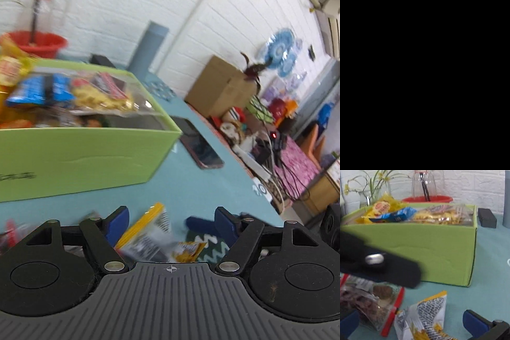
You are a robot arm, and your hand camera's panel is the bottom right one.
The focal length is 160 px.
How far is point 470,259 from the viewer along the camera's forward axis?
0.204 metres

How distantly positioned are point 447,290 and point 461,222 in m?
0.101

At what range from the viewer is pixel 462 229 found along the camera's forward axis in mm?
188

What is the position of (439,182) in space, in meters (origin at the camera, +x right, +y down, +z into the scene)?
(0.056, -0.263, 0.546)

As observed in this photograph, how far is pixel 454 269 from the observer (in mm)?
220

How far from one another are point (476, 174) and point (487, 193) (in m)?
0.086

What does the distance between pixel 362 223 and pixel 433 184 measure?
349 mm

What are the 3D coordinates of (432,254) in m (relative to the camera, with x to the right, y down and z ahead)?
(0.011, -0.001, 0.218)

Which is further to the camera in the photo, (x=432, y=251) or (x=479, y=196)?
(x=479, y=196)

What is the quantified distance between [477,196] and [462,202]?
0.225ft

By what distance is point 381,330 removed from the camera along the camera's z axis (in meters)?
0.166

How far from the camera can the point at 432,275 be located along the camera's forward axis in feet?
0.773

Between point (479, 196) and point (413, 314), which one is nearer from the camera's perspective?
point (413, 314)

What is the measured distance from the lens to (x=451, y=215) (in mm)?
241

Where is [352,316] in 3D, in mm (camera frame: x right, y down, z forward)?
(-53, 45, 105)

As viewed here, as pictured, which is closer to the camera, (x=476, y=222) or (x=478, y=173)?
(x=476, y=222)

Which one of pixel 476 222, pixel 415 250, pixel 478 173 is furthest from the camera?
pixel 478 173

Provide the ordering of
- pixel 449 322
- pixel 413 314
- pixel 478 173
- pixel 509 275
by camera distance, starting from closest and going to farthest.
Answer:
pixel 413 314, pixel 449 322, pixel 509 275, pixel 478 173

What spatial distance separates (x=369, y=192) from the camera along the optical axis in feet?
1.954

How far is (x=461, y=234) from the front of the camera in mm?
192

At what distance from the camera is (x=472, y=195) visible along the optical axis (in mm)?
605

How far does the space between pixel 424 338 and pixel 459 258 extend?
11.5 cm

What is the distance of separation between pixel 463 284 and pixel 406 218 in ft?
0.472
